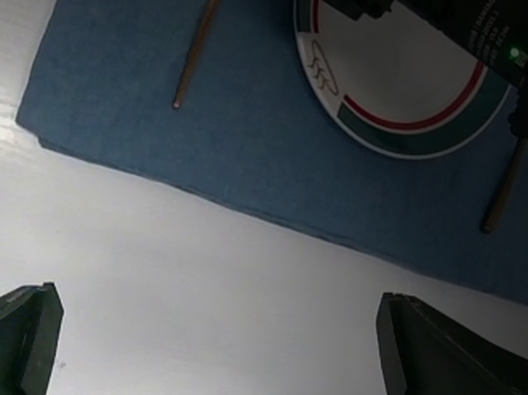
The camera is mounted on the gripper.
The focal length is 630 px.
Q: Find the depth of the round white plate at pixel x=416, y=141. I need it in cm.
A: 47.1
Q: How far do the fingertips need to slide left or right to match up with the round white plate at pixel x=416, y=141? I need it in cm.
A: 13.6 right
